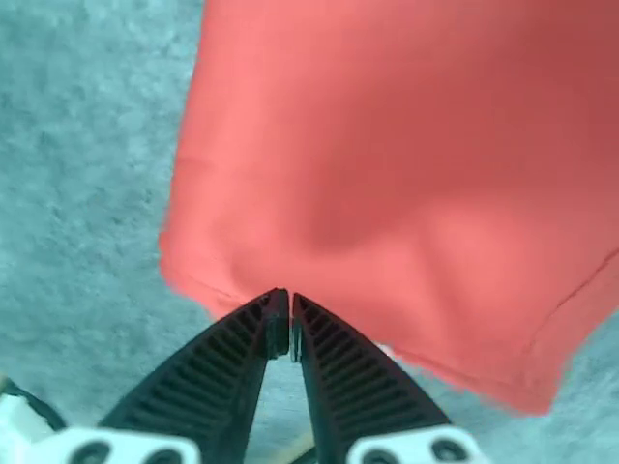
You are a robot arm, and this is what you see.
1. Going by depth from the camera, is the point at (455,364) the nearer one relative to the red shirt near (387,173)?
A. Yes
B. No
B. No
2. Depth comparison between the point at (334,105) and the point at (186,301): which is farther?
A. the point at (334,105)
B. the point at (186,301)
B. the point at (186,301)
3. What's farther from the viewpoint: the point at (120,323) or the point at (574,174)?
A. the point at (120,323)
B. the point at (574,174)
A. the point at (120,323)
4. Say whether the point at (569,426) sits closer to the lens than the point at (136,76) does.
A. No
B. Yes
A. No
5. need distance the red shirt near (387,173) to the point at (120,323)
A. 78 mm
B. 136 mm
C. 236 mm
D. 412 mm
B. 136 mm
